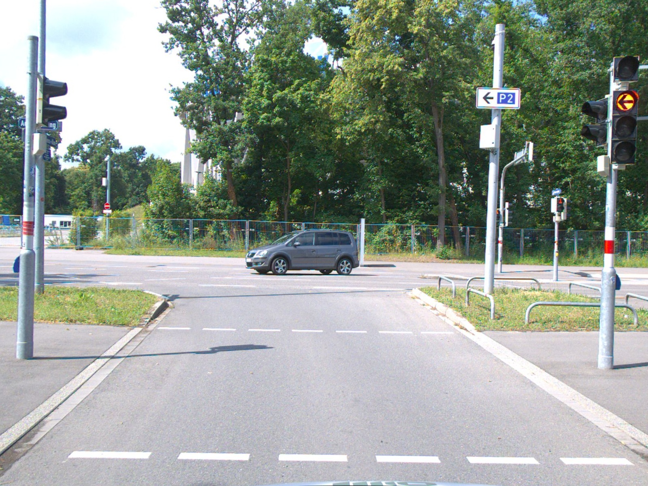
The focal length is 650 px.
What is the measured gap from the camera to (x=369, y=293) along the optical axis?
634 inches

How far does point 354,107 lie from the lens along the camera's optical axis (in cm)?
4292

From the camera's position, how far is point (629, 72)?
7273 mm

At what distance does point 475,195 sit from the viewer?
4406cm

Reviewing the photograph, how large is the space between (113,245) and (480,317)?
35.4m

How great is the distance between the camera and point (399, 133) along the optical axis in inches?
1632

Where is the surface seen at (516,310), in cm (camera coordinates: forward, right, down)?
(1225, 365, 121)

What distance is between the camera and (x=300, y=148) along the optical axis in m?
42.1

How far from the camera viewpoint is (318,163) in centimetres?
4441

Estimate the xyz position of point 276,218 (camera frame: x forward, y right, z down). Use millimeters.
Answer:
(50408, -3635, -1813)

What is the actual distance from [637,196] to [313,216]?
80.9ft

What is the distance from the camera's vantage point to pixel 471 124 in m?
45.7

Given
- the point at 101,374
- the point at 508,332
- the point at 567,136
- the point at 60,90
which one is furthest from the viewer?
the point at 567,136

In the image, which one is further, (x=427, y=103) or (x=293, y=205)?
(x=293, y=205)

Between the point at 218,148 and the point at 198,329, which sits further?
the point at 218,148

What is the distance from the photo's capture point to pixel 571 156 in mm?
44081

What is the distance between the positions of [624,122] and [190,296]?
10232mm

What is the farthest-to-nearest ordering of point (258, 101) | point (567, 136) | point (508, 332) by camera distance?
point (567, 136) > point (258, 101) > point (508, 332)

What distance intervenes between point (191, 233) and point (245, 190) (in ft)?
15.7

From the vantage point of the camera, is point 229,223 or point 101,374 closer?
point 101,374

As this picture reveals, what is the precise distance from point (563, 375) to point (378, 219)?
1443 inches

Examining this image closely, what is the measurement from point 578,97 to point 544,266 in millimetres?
13779

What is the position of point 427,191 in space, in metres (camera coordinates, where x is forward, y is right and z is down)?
(42.51, 6.80, -3.21)
